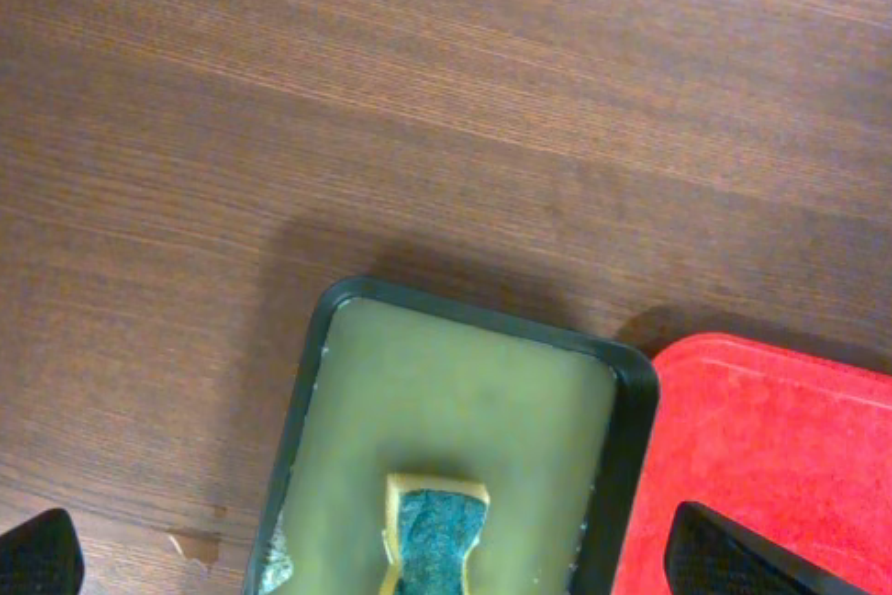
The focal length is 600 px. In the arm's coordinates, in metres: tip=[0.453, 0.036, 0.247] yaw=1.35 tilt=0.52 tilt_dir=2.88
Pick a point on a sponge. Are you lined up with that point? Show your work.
Sponge: at (435, 507)
Spot straight below the gripper: (365, 415)
Offset right in the picture ~ 0.038 m
Offset up in the picture ~ -0.047 m
Picture right, in the arm's axes = (cos(yaw), sin(yaw)) = (cos(1.35), sin(1.35)) = (0.219, 0.976)
Picture up, in the arm's axes = (-sin(yaw), cos(yaw)) = (-0.976, 0.219)
Move = offset right * picture right + offset up * picture up = 0.038 * (0.219, 0.976) + (-0.047) * (-0.976, 0.219) = (0.054, 0.027) m
Target = tip + move = (0.453, 0.036) + (0.054, 0.027) = (0.507, 0.063) m
Distance to move = sqrt(0.054**2 + 0.027**2) = 0.060 m
Lined up (within 0.02 m)? 0.060 >= 0.02, so no
